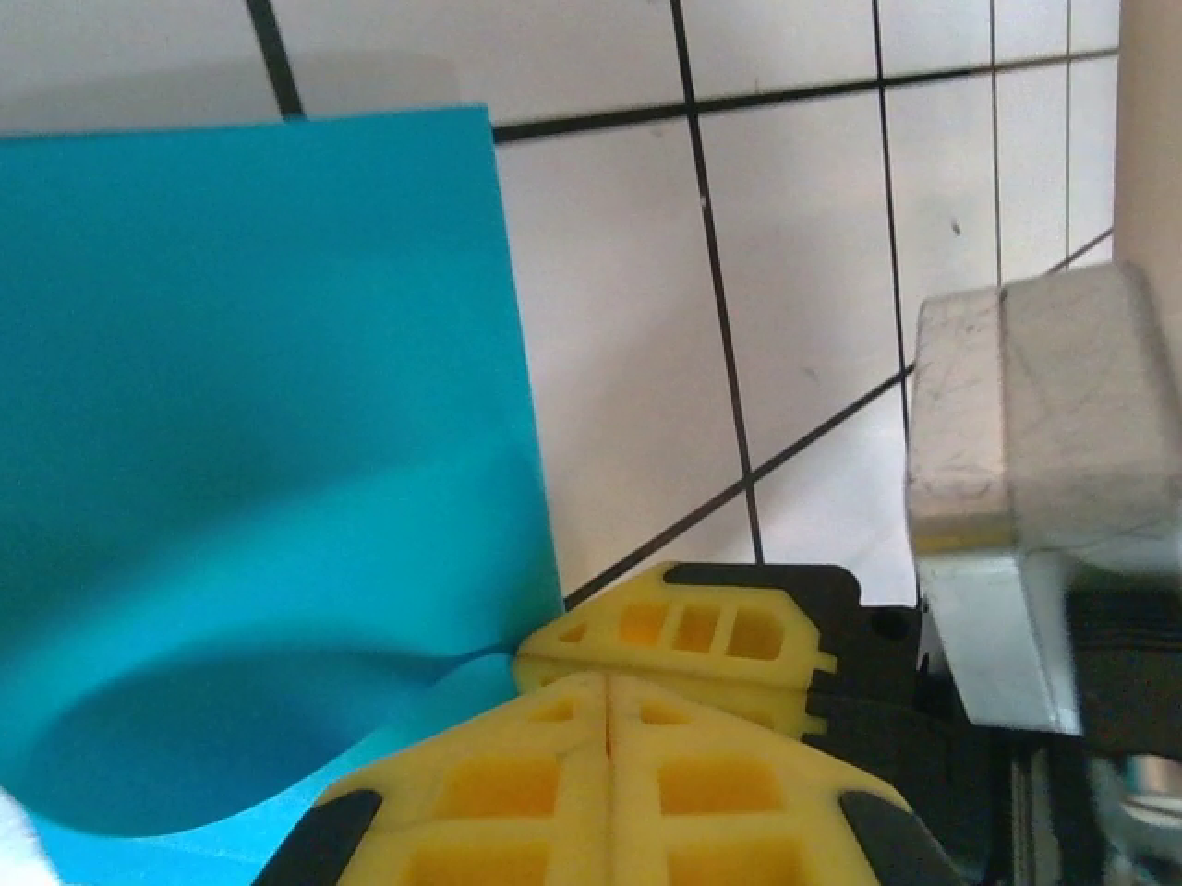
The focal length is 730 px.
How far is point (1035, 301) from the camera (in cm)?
8.2
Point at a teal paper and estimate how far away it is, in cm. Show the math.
Pixel: (272, 506)
Opposite edges: (241, 128), (287, 787)
Size in the image = √((287 - 241)² + (787 - 128)²) = 661 px
Real size ≈ 10.7 cm
Depth = focal length · real size / size in the image = 730 · 10.7 / 661 = 11.8 cm
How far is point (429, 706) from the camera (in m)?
0.143
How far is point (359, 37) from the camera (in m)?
0.122
